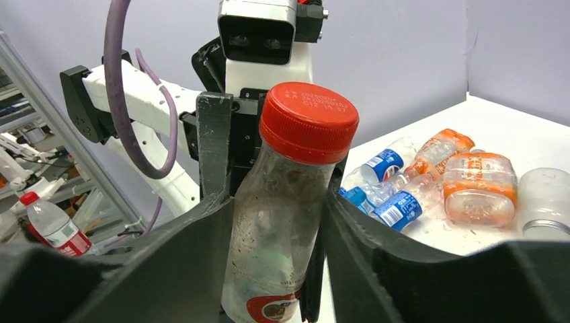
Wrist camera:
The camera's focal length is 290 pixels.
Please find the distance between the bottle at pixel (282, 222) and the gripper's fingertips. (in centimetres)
1.9 centimetres, roughly.
